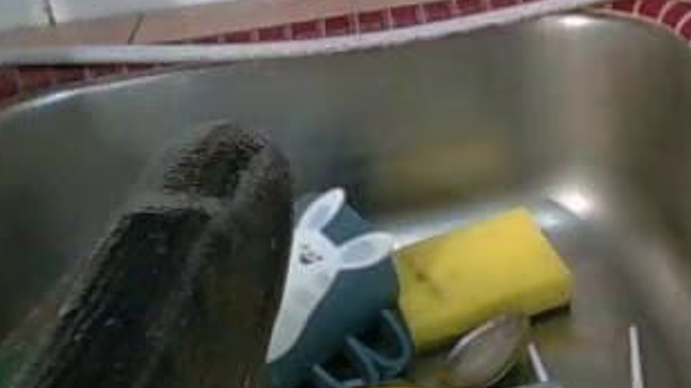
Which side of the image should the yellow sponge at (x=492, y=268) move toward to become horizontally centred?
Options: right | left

left

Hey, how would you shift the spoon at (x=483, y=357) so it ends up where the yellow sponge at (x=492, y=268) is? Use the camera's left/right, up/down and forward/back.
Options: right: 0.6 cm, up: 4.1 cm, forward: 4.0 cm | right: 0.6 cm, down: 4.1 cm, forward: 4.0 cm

right: 0.6 cm, up: 4.1 cm, forward: 4.0 cm

